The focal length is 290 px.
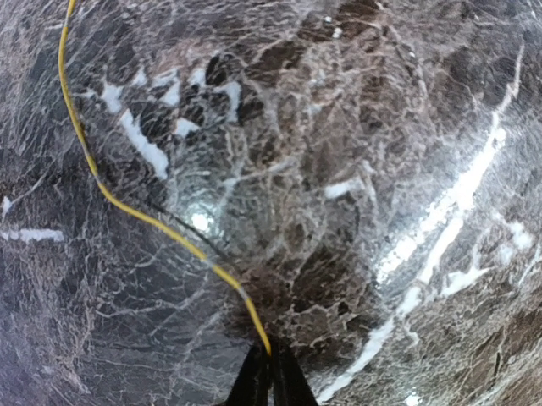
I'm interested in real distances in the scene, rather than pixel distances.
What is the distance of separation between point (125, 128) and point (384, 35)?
0.085 metres

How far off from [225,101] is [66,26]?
0.247 ft

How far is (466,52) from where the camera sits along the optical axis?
0.222 feet

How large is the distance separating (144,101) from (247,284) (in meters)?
0.066

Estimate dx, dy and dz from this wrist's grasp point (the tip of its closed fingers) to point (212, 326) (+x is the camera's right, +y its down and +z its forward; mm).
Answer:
(-20, -11, 2)

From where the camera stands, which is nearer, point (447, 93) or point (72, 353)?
point (447, 93)

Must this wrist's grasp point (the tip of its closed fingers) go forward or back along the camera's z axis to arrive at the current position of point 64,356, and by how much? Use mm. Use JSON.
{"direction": "forward", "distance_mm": 19}

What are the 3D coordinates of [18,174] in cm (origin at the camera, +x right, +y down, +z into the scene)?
(-10.5, -1.3, 9.3)

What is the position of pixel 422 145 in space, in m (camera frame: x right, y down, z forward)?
(0.046, -0.017, 0.075)

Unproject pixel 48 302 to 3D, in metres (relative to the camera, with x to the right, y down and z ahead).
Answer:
(-0.100, 0.046, 0.104)

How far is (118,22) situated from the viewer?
0.077 m

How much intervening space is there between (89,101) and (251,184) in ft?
0.210

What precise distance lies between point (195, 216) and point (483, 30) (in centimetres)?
11.4

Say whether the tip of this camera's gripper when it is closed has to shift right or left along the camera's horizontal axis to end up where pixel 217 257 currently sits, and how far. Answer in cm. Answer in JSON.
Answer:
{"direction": "left", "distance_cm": 1.7}

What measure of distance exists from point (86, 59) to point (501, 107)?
14.2cm

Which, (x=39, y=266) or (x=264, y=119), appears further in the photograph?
(x=39, y=266)

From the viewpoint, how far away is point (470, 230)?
0.078 m

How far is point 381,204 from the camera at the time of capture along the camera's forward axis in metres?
0.080

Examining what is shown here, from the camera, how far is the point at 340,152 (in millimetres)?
79

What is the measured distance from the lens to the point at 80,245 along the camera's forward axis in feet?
0.312

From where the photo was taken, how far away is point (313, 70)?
0.246ft

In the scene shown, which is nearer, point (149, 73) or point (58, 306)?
point (149, 73)

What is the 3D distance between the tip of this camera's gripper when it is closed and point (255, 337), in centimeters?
0.9

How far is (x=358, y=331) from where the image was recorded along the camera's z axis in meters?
0.089

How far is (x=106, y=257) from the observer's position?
3.72 inches
